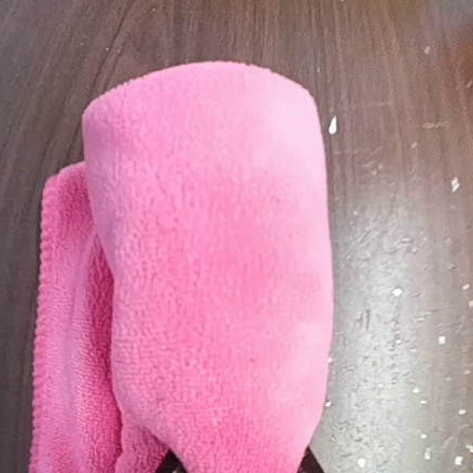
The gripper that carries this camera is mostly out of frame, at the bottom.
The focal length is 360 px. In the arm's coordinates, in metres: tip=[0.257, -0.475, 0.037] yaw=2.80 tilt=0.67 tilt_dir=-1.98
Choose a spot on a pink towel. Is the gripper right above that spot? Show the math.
Pink towel: pixel (184, 322)
Going straight down, the gripper lands at: (239, 452)
Gap right in the image ≈ -0.012 m
Gap up in the image ≈ 0.034 m
Image right, in the arm's axes = (cos(yaw), sin(yaw)) = (cos(2.80), sin(2.80)) = (-0.942, 0.335)
Image up, in the arm's axes = (-sin(yaw), cos(yaw)) = (-0.335, -0.942)
Move = gap right × image right + gap up × image up = -0.012 × (-0.942, 0.335) + 0.034 × (-0.335, -0.942) = (0.000, -0.036) m
Goal = tip + move = (0.257, -0.475) + (0.000, -0.036) = (0.257, -0.511) m
Length of the move = √(0.000² + (-0.036)²) = 0.036 m
Lined up (within 0.02 m)? 0.036 ≥ 0.02, so no
